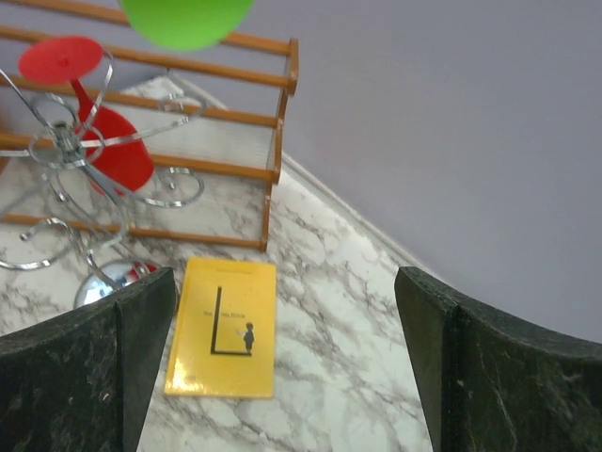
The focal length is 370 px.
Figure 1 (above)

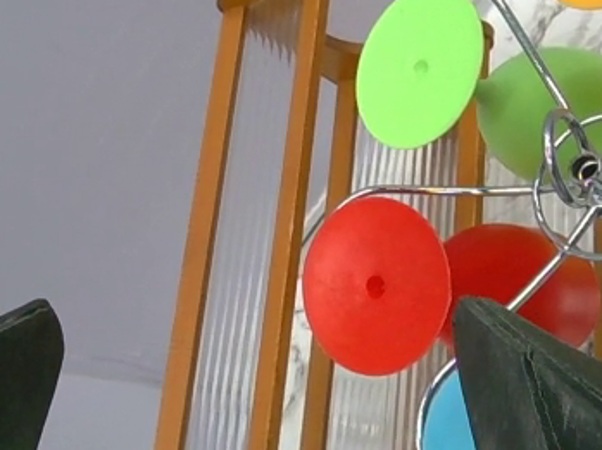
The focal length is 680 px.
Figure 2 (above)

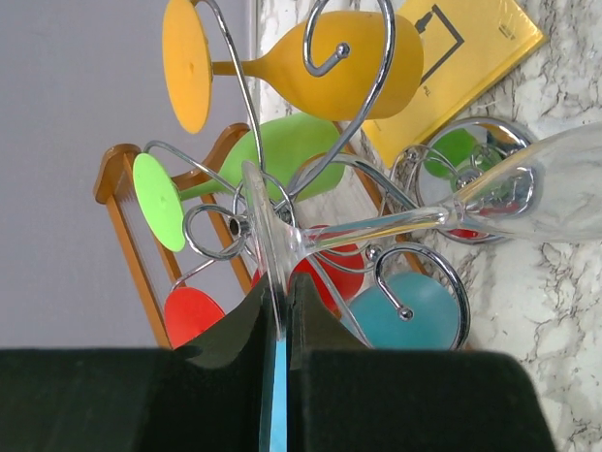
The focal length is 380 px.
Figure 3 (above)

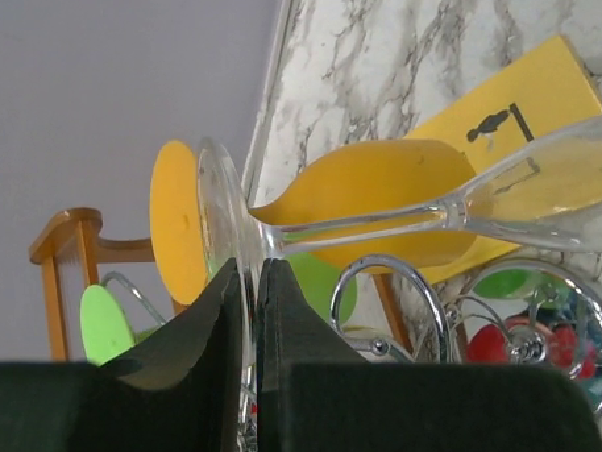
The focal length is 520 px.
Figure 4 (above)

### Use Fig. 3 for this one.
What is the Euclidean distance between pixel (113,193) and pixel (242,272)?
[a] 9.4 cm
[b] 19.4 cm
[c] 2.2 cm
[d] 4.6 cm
[b] 19.4 cm

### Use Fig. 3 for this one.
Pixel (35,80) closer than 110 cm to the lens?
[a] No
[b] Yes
[b] Yes

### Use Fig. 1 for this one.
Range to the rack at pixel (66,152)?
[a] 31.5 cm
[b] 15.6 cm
[a] 31.5 cm

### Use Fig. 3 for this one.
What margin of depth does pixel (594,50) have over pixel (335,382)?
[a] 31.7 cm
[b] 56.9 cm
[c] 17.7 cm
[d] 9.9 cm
[a] 31.7 cm

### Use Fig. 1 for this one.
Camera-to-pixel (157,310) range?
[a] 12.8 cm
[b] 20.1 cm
[a] 12.8 cm

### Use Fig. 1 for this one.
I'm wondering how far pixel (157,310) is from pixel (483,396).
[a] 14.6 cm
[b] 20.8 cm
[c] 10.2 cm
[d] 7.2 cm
[c] 10.2 cm

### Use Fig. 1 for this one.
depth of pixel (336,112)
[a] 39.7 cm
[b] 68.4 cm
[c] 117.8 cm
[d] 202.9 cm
[b] 68.4 cm

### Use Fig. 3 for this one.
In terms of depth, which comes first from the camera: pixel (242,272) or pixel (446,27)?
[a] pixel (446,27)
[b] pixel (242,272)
[a] pixel (446,27)

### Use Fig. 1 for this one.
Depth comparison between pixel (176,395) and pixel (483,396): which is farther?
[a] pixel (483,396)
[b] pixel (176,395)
[b] pixel (176,395)

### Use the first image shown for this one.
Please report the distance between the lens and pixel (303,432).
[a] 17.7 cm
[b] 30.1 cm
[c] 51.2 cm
[c] 51.2 cm

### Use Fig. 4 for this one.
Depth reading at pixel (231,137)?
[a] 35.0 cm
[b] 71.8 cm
[b] 71.8 cm

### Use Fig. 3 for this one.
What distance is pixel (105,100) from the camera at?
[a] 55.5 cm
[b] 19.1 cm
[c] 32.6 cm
[a] 55.5 cm

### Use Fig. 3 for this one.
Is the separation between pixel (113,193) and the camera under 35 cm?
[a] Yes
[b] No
[b] No

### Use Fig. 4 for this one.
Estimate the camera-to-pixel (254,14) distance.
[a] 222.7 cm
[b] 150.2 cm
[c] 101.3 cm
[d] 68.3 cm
[d] 68.3 cm

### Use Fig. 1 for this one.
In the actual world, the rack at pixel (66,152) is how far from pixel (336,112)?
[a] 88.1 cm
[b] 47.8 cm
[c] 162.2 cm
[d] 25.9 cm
[b] 47.8 cm

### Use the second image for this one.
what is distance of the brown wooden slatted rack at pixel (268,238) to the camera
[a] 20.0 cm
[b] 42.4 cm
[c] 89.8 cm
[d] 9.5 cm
[b] 42.4 cm

